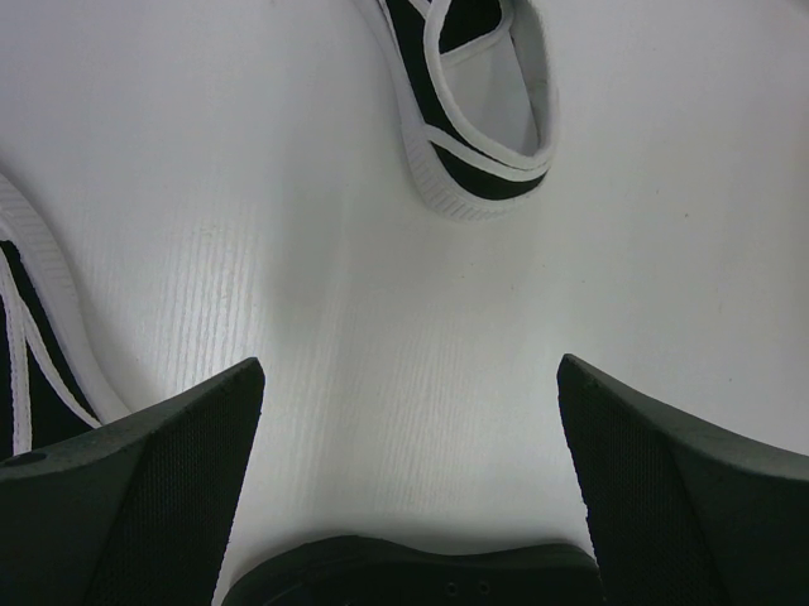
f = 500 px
Query: If someone slid the white sole at (43, 259) farther out on the gripper's same side, would it move right or left as seen by the camera?
Result: left
Query: Placing a thin print of this photo face down on a lightbox and looking down through the paper, which side would the white sole at (43, 259) appear on: left or right?
Result: right
